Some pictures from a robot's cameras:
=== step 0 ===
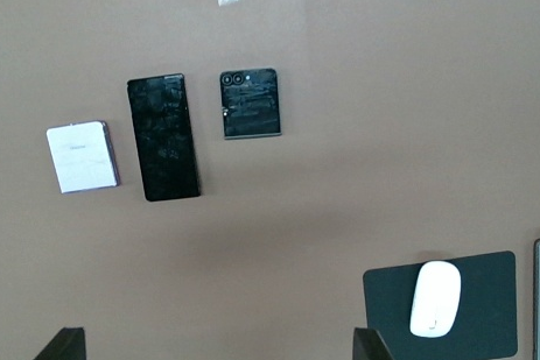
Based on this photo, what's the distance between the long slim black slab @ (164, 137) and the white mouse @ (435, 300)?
42.2 cm.
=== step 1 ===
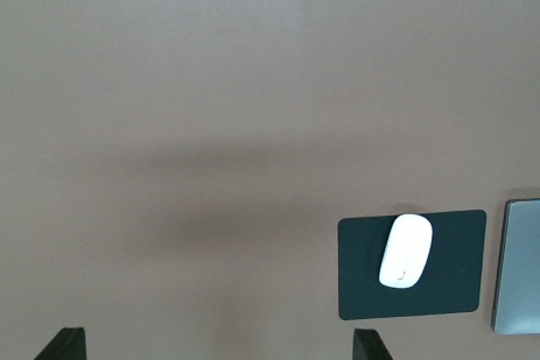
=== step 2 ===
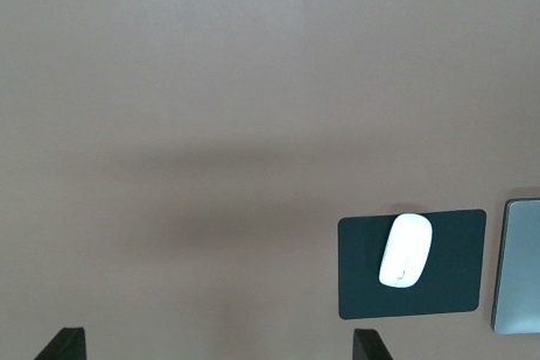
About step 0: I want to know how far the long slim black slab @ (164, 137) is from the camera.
57.3 cm.
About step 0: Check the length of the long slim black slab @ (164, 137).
15.6 cm.
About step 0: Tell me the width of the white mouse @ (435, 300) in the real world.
6.2 cm.
